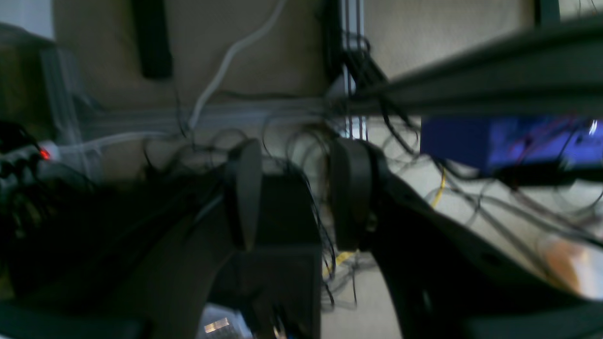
distance camera the spot at 4,110
Roughly is fine.
~26 in
What distance separates the spot at 282,196 from the camera? Roughly is fine.
~22 in
How far into the scene is the spot at 515,21, counting from the camera? Roughly is fine.
~30 in
How far off is the spot at 396,34 from whoever took this picture? Roughly is fine.
~30 in
Estimate the camera's range to the spot at 263,120. Roughly is fine.
~31 in
Compute the depth of the spot at 345,97 in camera coordinates. Roughly is fine.
~29 in
